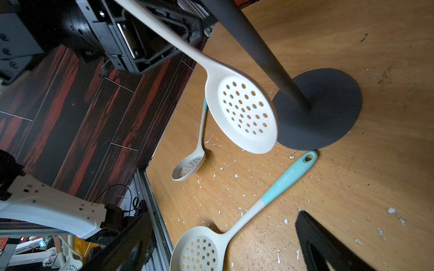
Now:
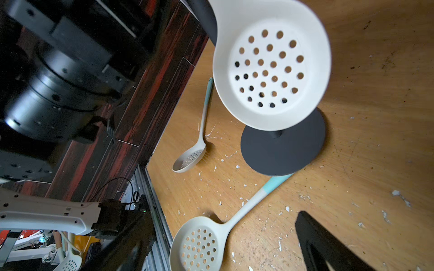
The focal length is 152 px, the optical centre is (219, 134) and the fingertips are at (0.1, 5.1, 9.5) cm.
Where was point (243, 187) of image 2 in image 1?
[241, 197]
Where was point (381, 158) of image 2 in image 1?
[377, 175]
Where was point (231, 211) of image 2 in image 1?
[230, 221]
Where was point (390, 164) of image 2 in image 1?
[386, 181]
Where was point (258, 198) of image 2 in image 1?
[256, 208]
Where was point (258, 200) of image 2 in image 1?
[257, 210]
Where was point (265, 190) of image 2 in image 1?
[263, 201]
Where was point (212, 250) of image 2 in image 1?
[212, 260]
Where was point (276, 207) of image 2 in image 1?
[275, 219]
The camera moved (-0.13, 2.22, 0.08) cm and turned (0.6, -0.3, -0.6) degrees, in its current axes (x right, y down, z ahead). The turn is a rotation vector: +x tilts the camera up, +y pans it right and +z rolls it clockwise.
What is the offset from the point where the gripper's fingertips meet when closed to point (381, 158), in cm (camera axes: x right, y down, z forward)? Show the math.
Match in image 1: (377, 175)
Lens distortion: small, but non-square pixels can throw off triangulation
Depth ≈ 17.4 cm
Right of the camera ≈ 18.6 cm
Down from the camera ≈ 2.6 cm
From the fingertips = (right, down, depth) - fingertips = (18.6, 2.6, 17.4) - (0.1, 5.1, 9.5) = (18.5, -2.5, 7.9) cm
Would closing now pinch that exact spot? no
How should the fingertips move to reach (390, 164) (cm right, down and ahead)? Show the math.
Match in image 1: (386, 181)
Lens distortion: small
With the camera's turn undone = (386, 181) rotated by (-0.6, 0.3, 0.6) degrees = (388, 185)
Parallax in y = 185 - 164 = 21 px
Pixels from centre = 185 - 134 = 51 px
Depth = (focal length · move down - pixels from centre · move ahead) / parallax = (152 · 2.22 - 51 · 0.08) / 21 = (337.44 - 4.08) / 21 = 333.36 / 21 = 15.9 cm
Right of the camera ≈ 18.0 cm
Down from the camera ≈ 2.9 cm
From the fingertips = (right, down, depth) - fingertips = (18.0, 2.9, 15.9) - (0.1, 5.1, 9.5) = (17.9, -2.2, 6.4) cm
Would closing now pinch that exact spot? no
